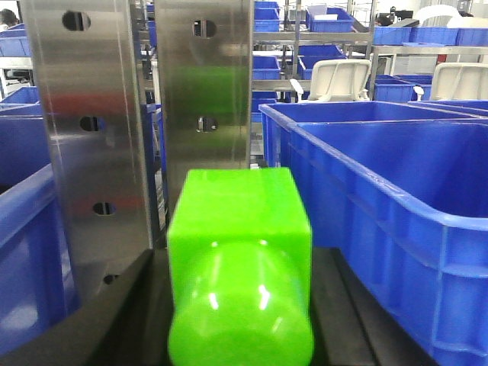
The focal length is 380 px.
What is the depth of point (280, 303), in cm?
7.5
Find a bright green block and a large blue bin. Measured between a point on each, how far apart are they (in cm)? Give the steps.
Bright green block: at (240, 229), depth: about 8.6 cm
Large blue bin: at (396, 229), depth: about 24.0 cm
Difference across the image: about 10.6 cm
Depth difference = 24.0 - 8.6 = 15.4 cm
Distance = sqrt(difference across the image^2 + depth difference^2) = sqrt(10.6^2 + 15.4^2) = 18.7 cm
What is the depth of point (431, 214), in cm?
20.0
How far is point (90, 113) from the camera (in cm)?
18.2
